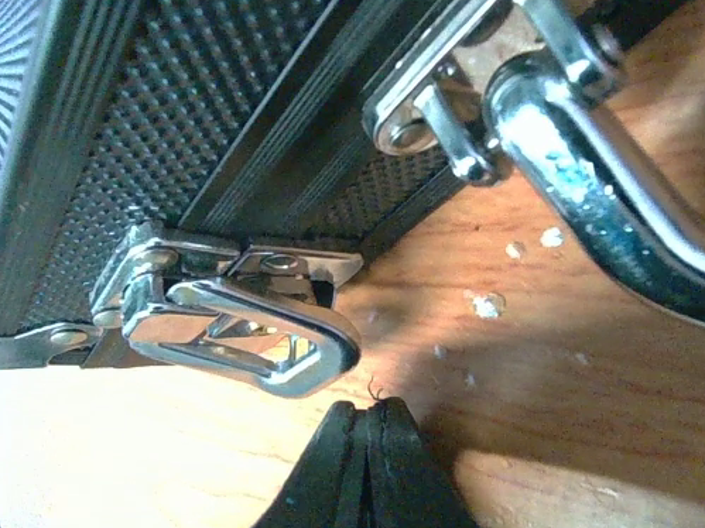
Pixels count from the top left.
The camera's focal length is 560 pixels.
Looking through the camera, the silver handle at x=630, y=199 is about 2 in away.
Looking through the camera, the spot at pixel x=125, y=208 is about 3 in away.
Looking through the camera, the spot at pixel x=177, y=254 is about 3 in away.
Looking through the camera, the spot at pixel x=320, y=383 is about 4 in away.
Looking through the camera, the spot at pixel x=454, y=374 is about 4 in away.
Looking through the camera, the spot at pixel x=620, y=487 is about 3 in away.
